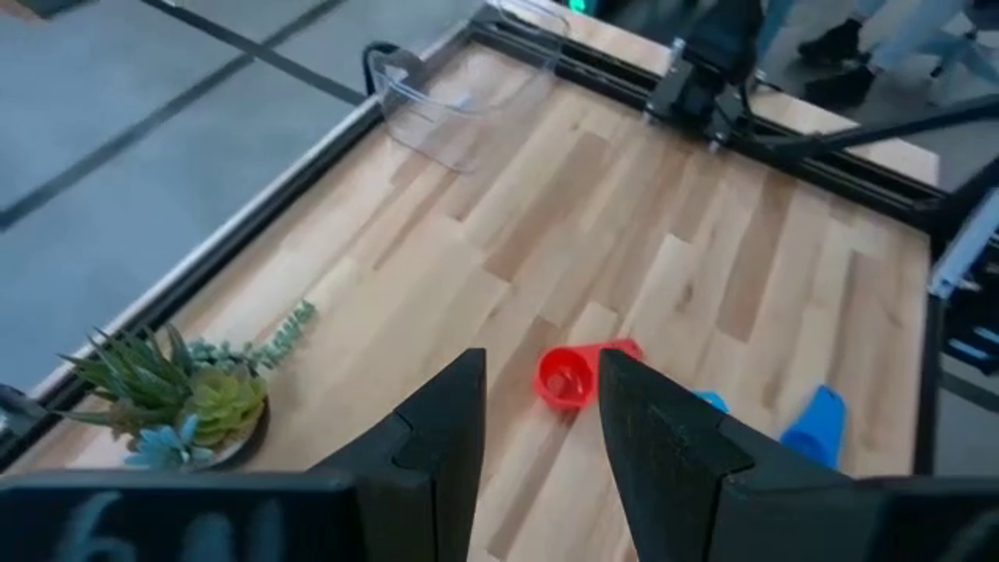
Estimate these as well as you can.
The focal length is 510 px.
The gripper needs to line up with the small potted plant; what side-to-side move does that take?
My estimate is 26.4 cm to the left.
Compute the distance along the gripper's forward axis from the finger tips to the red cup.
Around 35.7 cm to go.
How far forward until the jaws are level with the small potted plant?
Around 24.7 cm to go.
